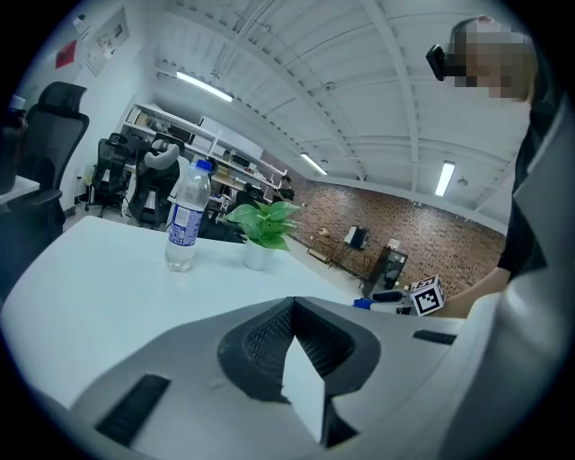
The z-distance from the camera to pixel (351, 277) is 3.32 meters.
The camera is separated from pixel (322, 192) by 4.56 meters.
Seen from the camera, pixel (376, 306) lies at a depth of 0.31 meters.
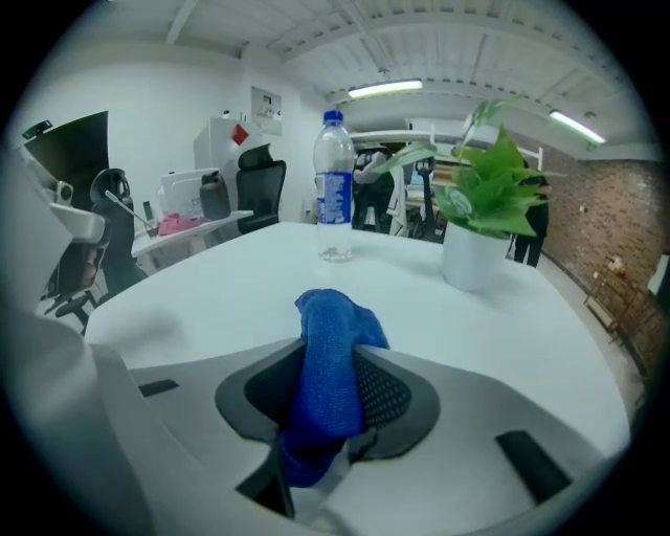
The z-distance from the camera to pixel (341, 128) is 0.19 meters.
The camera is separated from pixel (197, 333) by 0.13 meters.
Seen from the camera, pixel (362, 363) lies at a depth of 0.08 meters.
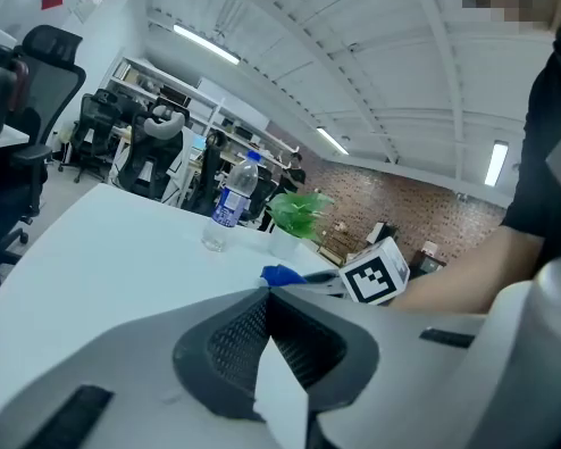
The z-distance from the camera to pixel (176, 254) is 0.28 meters.
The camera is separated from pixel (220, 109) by 2.83 meters.
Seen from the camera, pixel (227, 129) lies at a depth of 3.00 meters.
